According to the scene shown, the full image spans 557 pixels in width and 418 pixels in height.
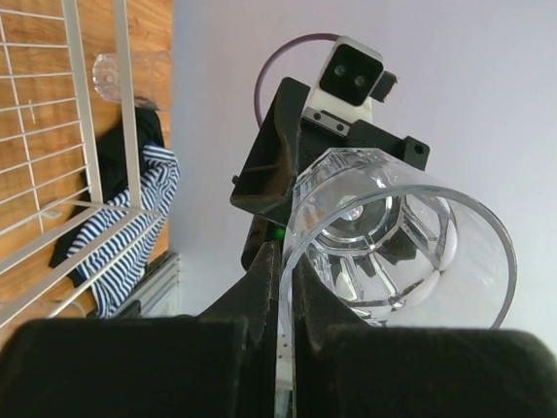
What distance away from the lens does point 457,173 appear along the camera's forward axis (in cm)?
79.5

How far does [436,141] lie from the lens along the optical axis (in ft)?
2.573

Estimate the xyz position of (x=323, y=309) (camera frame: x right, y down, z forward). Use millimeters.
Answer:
(10, 22, 82)

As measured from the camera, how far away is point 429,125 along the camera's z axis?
0.779 metres

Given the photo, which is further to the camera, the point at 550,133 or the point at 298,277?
the point at 550,133

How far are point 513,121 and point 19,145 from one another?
33.03 inches

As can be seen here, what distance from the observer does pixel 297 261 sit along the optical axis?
0.120m

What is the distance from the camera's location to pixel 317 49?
0.780 meters

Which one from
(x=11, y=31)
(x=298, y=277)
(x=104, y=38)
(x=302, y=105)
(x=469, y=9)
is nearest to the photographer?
(x=298, y=277)

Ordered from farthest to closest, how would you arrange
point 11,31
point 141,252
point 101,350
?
point 141,252 → point 11,31 → point 101,350

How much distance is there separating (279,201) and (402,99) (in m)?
0.669

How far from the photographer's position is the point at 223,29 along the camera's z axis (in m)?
0.793

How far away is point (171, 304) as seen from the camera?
0.921m

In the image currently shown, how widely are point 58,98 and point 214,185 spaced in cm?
44.5

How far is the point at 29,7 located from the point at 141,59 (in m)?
0.191

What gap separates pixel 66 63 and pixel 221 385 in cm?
53.6

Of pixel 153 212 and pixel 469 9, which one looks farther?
pixel 469 9

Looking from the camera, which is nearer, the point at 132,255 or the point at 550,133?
the point at 132,255

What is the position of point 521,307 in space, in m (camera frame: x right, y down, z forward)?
(0.555, 0.225, 0.848)

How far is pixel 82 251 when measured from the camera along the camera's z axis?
0.375 metres

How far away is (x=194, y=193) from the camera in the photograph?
892mm

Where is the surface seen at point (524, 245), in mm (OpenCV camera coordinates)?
(539, 80, 812)

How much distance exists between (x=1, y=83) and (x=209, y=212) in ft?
1.807
